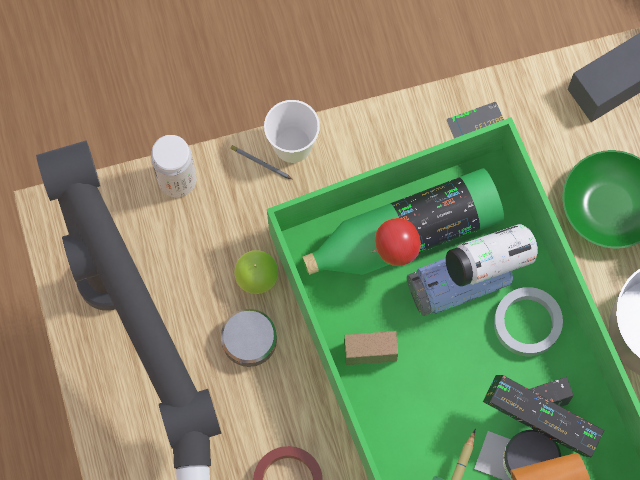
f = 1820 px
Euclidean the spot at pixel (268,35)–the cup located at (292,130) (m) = 1.02
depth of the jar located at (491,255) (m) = 2.69
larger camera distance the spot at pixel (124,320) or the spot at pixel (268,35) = spot at pixel (268,35)
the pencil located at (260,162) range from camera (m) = 2.88
